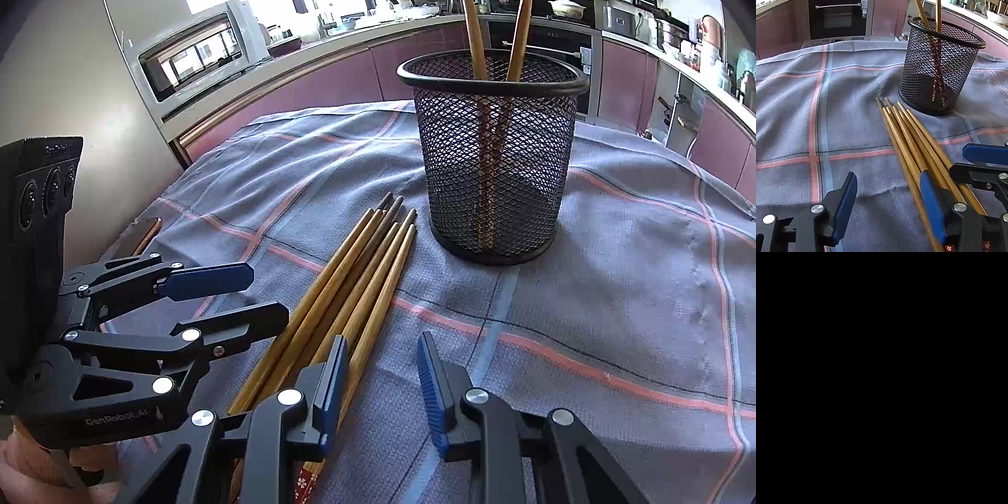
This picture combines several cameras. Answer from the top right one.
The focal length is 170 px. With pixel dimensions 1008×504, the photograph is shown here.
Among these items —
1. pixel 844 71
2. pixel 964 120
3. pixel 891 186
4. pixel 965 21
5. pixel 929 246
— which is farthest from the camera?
pixel 965 21

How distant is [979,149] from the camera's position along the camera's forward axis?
145 millimetres

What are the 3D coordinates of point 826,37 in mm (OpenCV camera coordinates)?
(-771, -1211, 2027)

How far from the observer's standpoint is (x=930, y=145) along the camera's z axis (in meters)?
0.16

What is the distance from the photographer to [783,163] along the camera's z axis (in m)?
0.13

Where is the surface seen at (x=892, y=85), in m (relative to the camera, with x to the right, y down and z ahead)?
(0.014, -0.055, 0.227)

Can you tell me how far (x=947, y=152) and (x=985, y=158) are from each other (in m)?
0.04

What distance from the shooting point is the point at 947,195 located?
8.7cm

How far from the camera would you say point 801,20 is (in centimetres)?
168.3

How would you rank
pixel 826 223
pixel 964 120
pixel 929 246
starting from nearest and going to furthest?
pixel 826 223
pixel 929 246
pixel 964 120

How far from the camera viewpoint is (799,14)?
157.8 cm

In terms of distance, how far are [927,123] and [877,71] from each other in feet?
0.39

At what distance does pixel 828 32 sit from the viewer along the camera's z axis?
1.99 metres

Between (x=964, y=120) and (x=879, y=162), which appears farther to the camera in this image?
(x=964, y=120)

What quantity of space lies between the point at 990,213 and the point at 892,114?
14.5 centimetres

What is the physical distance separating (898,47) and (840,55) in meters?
0.12

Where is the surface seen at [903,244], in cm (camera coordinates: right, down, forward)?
(1.5, 8.6, 10.3)

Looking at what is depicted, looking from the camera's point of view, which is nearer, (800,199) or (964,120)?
(800,199)

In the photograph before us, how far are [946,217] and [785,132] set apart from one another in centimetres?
16.2

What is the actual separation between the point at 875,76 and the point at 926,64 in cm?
9.5

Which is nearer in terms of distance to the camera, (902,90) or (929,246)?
(929,246)

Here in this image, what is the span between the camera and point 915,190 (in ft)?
0.42

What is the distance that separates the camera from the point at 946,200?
0.271 feet
